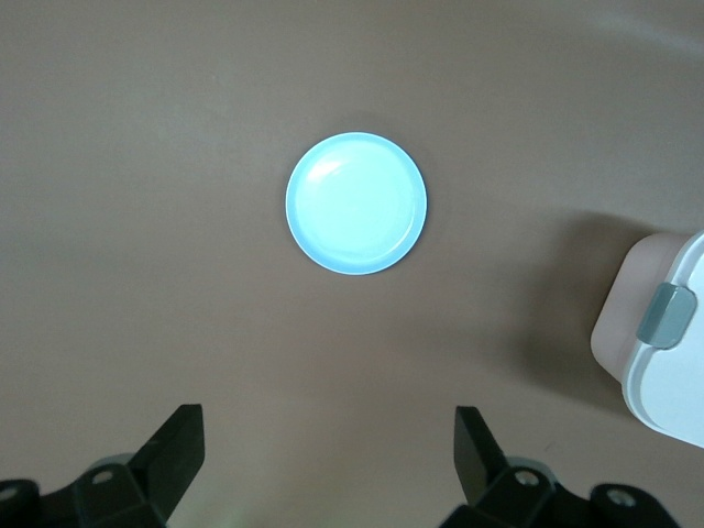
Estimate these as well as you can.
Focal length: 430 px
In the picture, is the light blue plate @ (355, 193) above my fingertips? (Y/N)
Y
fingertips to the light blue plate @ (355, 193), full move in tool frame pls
right: 1.0 centimeters, up: 12.7 centimeters, forward: 41.9 centimeters
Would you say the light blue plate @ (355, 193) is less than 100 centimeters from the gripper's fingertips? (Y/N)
Y
